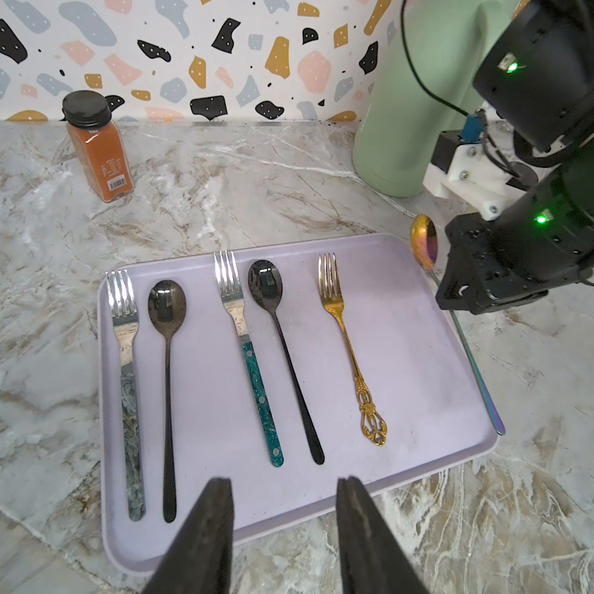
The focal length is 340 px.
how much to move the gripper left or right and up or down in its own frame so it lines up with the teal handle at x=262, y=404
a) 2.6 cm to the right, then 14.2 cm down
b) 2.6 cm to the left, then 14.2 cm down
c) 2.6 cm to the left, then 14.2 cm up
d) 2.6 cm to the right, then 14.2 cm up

b) 2.6 cm to the left, then 14.2 cm down

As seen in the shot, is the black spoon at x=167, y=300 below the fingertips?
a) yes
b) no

b) no

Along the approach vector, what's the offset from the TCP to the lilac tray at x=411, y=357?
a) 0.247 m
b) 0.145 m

a) 0.247 m

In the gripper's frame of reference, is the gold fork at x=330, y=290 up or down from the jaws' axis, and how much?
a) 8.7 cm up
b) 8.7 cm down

b) 8.7 cm down

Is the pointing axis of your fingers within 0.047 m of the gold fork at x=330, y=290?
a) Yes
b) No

b) No

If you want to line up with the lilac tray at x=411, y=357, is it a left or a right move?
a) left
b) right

b) right

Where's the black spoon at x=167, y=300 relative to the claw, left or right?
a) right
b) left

b) left

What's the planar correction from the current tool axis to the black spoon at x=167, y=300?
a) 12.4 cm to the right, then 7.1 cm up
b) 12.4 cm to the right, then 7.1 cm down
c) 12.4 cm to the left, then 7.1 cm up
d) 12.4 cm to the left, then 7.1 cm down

d) 12.4 cm to the left, then 7.1 cm down

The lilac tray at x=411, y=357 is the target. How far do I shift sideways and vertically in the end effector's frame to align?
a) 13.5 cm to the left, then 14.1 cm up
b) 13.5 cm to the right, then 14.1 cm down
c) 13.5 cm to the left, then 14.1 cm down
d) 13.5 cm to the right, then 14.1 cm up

b) 13.5 cm to the right, then 14.1 cm down

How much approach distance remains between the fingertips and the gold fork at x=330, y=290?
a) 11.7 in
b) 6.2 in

a) 11.7 in

